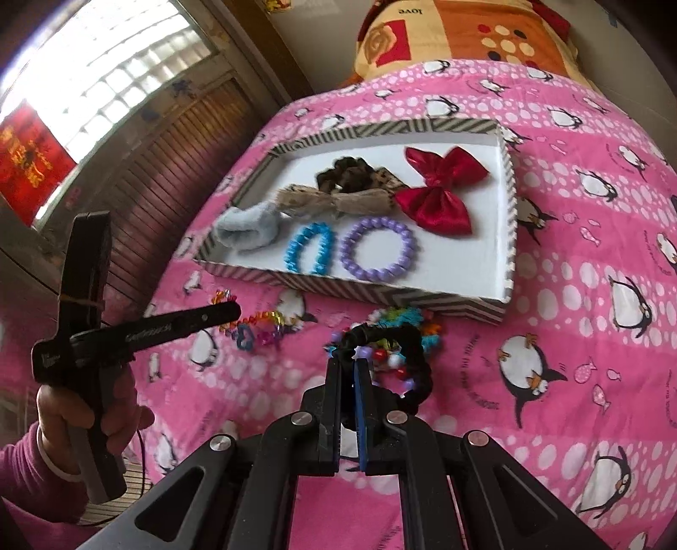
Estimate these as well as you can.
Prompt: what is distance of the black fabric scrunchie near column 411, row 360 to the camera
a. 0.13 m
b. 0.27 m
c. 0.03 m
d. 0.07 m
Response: a

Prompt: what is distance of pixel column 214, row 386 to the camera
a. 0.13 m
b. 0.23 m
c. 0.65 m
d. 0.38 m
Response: b

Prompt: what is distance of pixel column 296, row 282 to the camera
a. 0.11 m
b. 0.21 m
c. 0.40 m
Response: b

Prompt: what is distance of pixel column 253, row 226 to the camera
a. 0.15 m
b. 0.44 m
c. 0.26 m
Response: c

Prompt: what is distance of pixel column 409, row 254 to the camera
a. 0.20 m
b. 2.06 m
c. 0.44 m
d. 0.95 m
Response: a

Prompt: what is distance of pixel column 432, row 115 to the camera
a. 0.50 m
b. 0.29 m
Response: b

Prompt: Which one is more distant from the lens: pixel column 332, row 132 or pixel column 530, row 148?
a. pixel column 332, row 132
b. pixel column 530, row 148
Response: a

